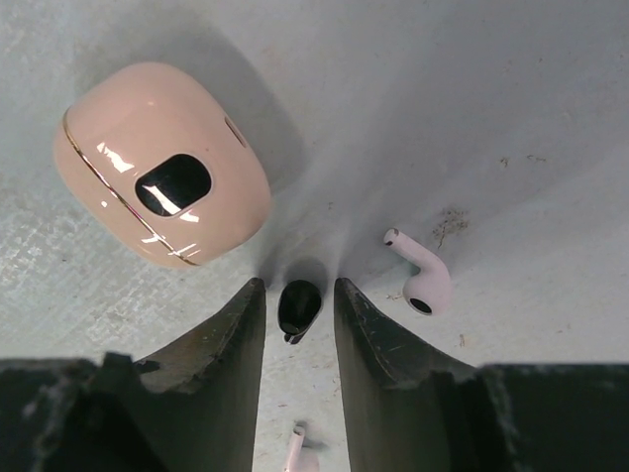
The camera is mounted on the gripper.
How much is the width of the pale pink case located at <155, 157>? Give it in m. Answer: Around 0.042 meters across.
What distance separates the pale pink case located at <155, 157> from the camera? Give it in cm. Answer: That's 9.8 centimeters.
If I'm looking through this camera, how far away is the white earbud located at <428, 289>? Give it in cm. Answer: Depth: 13.3 centimeters.
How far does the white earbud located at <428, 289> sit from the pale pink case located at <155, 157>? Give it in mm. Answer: They're about 88 millimeters apart.
